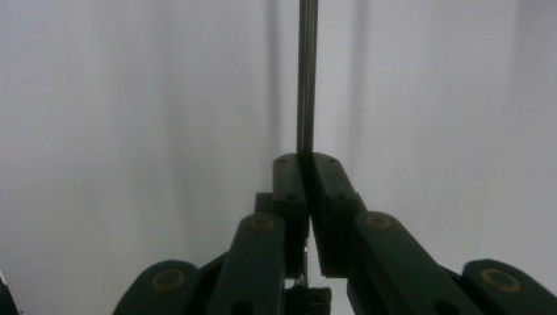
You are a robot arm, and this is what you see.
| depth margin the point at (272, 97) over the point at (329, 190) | 7 centimeters. |
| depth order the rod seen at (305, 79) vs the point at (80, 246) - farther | The point at (80, 246). |
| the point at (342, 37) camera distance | 14 centimeters. |
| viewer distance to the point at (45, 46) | 14 centimeters. |
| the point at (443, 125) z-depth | 15 centimeters. |
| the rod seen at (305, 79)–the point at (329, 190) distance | 3 centimeters. |
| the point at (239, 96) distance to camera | 14 centimeters. |
